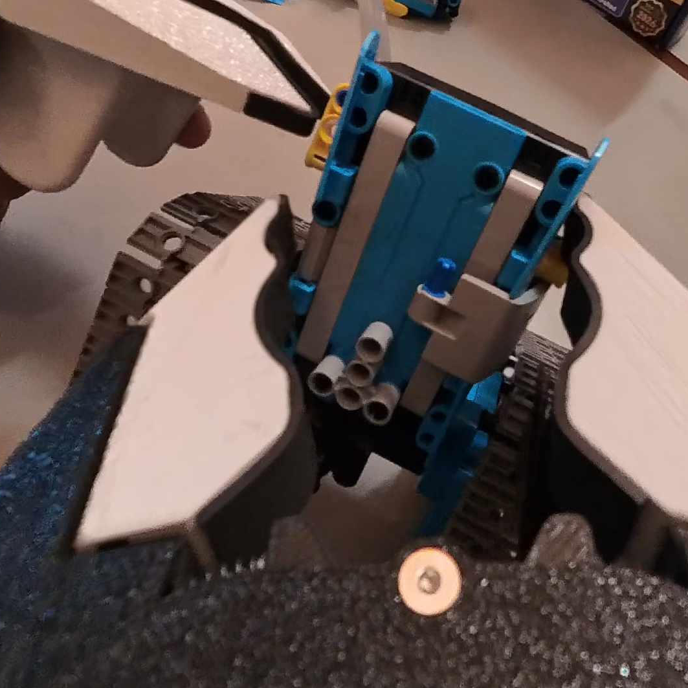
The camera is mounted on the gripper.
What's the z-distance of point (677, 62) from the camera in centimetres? 35.0
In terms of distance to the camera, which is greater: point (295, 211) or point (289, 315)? point (295, 211)
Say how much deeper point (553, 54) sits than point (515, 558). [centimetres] 21.0
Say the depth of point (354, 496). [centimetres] 21.2
